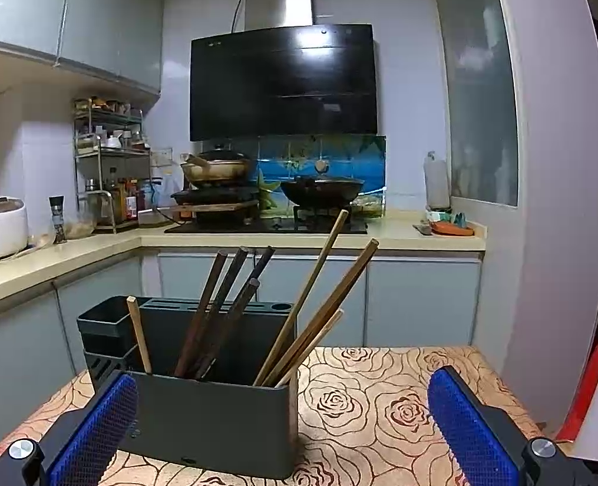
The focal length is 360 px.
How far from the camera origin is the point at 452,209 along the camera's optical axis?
148.4 cm

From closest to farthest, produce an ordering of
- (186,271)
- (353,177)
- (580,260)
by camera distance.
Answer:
(580,260) → (186,271) → (353,177)

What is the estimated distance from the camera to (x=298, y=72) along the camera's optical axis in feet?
4.868

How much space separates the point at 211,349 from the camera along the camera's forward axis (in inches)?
11.47

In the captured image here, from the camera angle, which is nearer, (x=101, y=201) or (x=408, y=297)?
(x=408, y=297)

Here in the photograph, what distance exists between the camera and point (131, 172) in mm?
1624

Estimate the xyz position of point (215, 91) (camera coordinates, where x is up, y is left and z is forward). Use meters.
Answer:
(0.708, 0.374, 1.545)

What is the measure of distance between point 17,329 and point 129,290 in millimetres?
528

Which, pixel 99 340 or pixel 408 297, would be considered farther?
pixel 408 297

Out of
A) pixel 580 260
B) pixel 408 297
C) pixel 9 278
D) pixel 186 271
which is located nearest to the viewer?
pixel 9 278

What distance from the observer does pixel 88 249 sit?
1001mm

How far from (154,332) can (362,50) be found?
1505mm

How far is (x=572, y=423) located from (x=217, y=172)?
4.646 ft

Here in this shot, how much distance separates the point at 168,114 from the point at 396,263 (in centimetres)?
135.8

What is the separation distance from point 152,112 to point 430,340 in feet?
5.537

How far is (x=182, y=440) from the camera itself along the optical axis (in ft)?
1.003

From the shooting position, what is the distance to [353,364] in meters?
0.539

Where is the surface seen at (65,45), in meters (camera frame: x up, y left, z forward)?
(0.748, 0.833, 0.979)

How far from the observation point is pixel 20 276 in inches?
26.75

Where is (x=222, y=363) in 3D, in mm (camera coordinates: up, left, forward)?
(-115, 73, 328)

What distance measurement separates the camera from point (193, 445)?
305mm

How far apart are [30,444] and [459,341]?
127.5 cm

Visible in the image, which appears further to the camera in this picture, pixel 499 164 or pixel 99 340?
pixel 499 164
